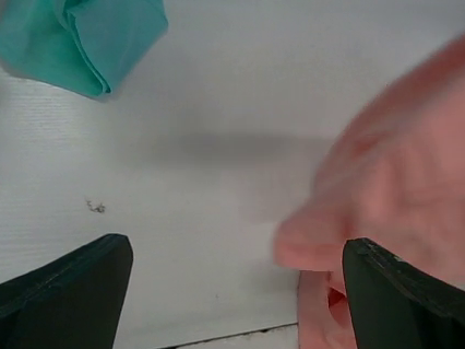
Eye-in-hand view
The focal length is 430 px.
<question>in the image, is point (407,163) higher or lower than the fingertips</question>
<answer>higher</answer>
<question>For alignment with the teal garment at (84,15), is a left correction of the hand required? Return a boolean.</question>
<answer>true</answer>
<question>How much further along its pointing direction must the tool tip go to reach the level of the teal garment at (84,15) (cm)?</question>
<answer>24.5 centimeters</answer>
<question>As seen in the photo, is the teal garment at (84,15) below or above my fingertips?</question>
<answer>above</answer>
